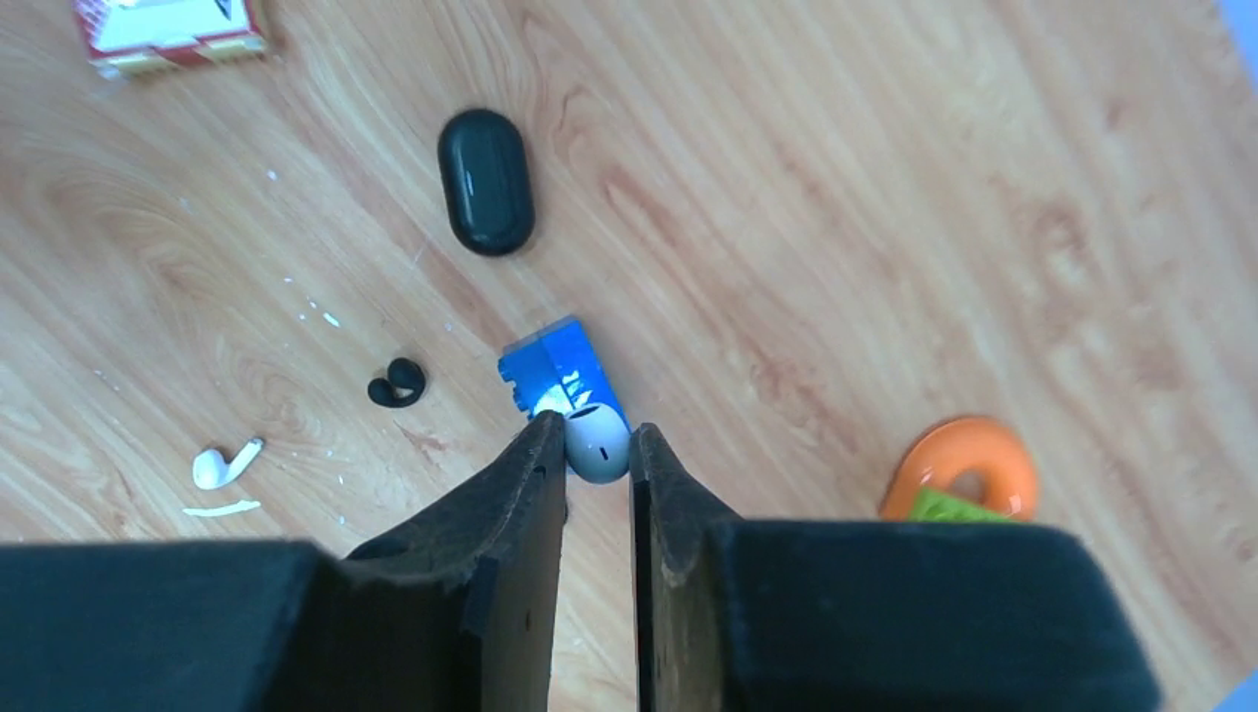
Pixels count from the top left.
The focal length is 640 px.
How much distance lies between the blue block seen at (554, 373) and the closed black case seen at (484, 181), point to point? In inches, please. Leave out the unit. 3.6
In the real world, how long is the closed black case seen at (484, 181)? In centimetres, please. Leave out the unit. 6.5
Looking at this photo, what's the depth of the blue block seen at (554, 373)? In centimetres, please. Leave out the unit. 29.4
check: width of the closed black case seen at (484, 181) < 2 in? yes
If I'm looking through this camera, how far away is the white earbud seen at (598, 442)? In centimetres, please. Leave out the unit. 13.7
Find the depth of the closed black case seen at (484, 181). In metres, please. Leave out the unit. 0.284
